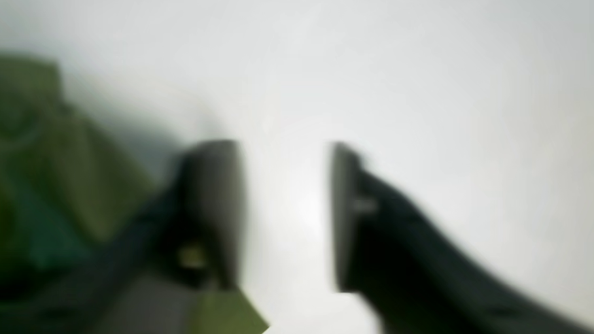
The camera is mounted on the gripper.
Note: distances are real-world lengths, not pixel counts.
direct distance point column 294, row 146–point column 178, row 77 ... 3.3 inches
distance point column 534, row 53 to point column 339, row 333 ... 9.8 inches
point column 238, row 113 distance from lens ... 9.0 inches
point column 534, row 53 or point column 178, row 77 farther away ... point column 534, row 53
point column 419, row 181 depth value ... 10.1 inches
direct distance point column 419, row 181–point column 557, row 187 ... 4.6 inches
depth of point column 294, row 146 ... 9.3 inches
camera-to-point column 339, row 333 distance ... 9.4 inches
